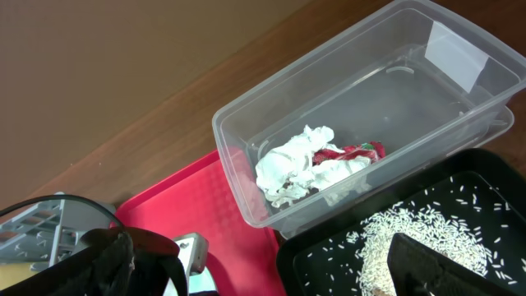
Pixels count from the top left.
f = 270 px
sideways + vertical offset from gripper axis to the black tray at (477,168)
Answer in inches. 9.9in right, then 3.1in down
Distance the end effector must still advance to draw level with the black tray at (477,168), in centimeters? 19.8cm
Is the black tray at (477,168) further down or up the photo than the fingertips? up
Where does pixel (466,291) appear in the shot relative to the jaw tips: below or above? below
